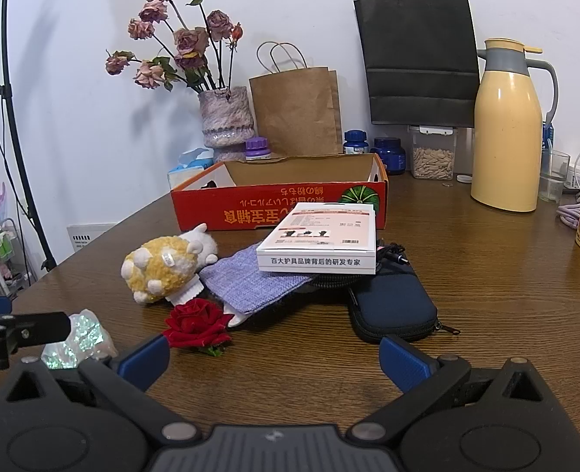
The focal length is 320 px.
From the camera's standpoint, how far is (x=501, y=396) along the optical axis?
0.06 metres

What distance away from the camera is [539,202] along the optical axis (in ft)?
1.69

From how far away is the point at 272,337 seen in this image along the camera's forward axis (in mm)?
262

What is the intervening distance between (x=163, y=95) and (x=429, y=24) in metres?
0.75

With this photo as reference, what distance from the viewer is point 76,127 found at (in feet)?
3.19

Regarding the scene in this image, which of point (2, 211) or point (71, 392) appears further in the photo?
point (2, 211)

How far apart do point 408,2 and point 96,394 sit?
2.549ft

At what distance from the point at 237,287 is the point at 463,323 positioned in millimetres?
203

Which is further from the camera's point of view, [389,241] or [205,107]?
[205,107]

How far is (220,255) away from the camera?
41.3 centimetres

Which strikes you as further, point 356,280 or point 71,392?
point 356,280

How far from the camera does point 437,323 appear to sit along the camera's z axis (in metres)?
0.24

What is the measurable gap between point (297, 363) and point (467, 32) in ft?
2.28

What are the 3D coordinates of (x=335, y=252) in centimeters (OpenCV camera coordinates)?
(3.5, 1.3, 24.5)

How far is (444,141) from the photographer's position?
0.63 meters

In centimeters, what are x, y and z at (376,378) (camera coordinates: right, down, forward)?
(6.3, 10.1, 20.8)

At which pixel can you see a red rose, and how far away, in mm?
(196, 324), 241 mm

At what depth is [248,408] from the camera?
0.637 feet
